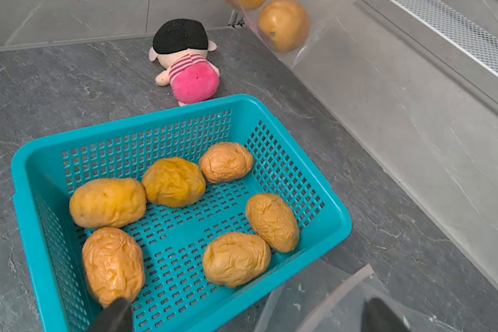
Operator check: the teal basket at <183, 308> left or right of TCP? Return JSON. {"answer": "left"}
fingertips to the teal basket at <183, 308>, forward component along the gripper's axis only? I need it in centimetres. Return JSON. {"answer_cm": 20.3}
